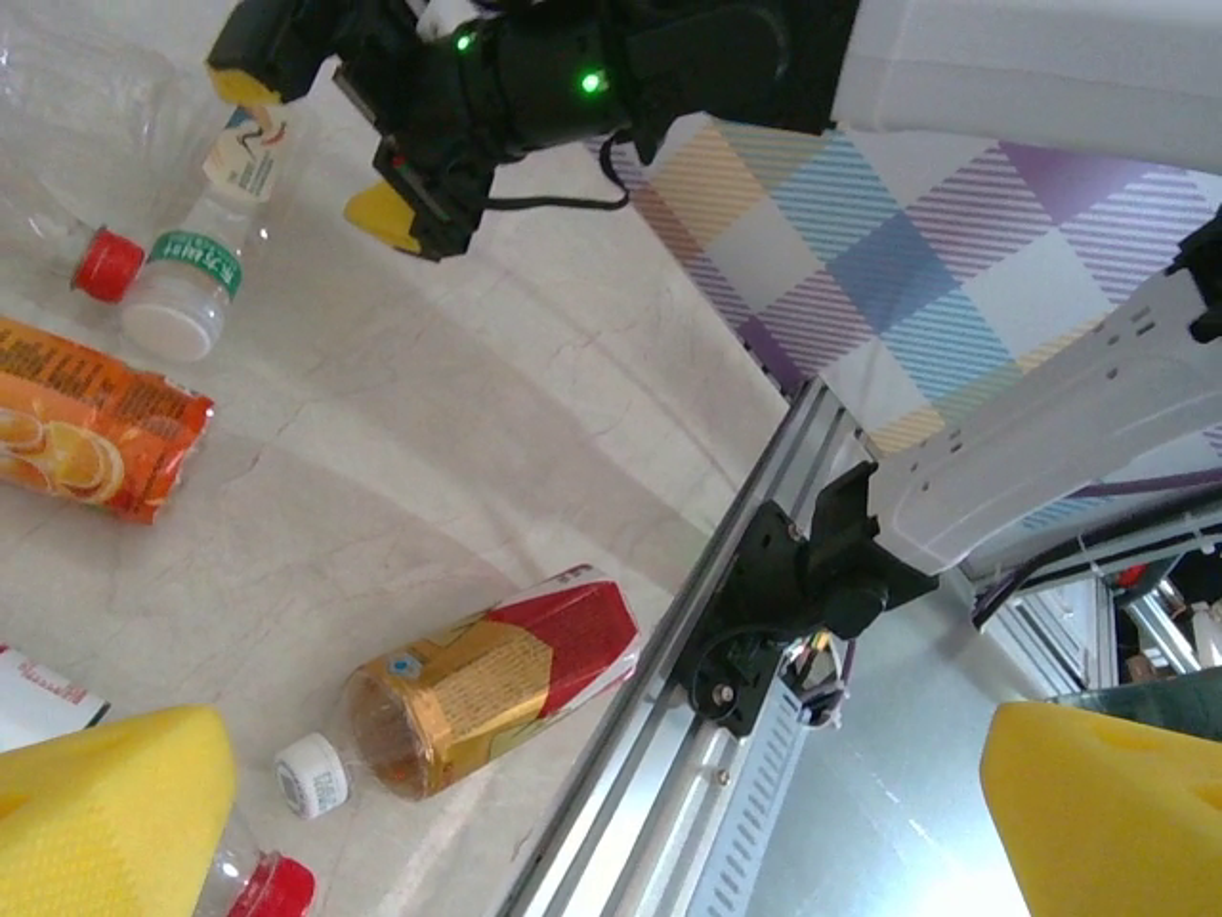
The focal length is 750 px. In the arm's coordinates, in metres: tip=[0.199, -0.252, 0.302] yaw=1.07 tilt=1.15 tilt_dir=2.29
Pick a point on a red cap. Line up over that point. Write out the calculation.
Red cap: at (107, 268)
Where the gripper would land: (145, 882)
Error right in the picture ~ -0.093 m
Error up in the picture ~ 0.230 m
Picture right, in the arm's axes = (cos(yaw), sin(yaw)) = (cos(1.07), sin(1.07)) = (0.480, 0.877)
Picture up, in the arm's axes = (-sin(yaw), cos(yaw)) = (-0.877, 0.480)
Move = error right * picture right + error up * picture up = -0.093 * (0.480, 0.877) + 0.230 * (-0.877, 0.480) = (-0.246, 0.029) m
Goal = tip + move = (0.199, -0.252) + (-0.246, 0.029) = (-0.047, -0.223) m
Length of the move = sqrt((-0.246)**2 + 0.029**2) = 0.248 m
Lined up already (within 0.02 m)? 0.248 >= 0.02, so no
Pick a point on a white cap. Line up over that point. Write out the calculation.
White cap: at (312, 772)
Where the gripper would land: (145, 882)
Error right in the picture ~ 0.040 m
Error up in the picture ~ 0.038 m
Picture right, in the arm's axes = (cos(yaw), sin(yaw)) = (cos(1.07), sin(1.07)) = (0.480, 0.877)
Picture up, in the arm's axes = (-sin(yaw), cos(yaw)) = (-0.877, 0.480)
Move = error right * picture right + error up * picture up = 0.040 * (0.480, 0.877) + 0.038 * (-0.877, 0.480) = (-0.014, 0.053) m
Goal = tip + move = (0.199, -0.252) + (-0.014, 0.053) = (0.185, -0.199) m
Length of the move = sqrt((-0.014)**2 + 0.053**2) = 0.055 m
Lined up already (within 0.02 m)? 0.055 >= 0.02, so no
